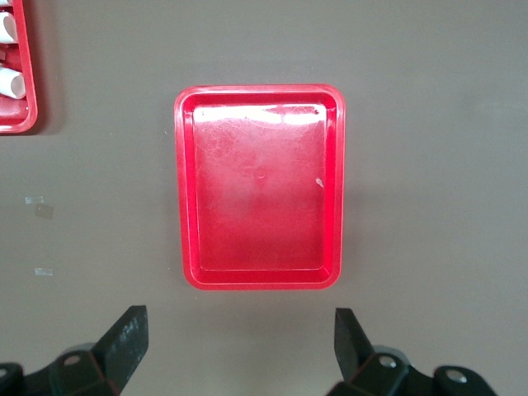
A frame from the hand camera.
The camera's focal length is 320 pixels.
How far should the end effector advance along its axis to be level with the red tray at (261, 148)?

The remaining forward travel before the fingers are even with the red tray at (261, 148) is 379mm.

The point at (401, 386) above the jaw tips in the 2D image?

No.

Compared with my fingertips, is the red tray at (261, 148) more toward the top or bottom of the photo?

The red tray at (261, 148) is closer to the top edge than the fingertips.

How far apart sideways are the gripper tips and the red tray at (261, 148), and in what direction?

Compared with the fingertips, the red tray at (261, 148) sits off to the side by 6mm to the right.

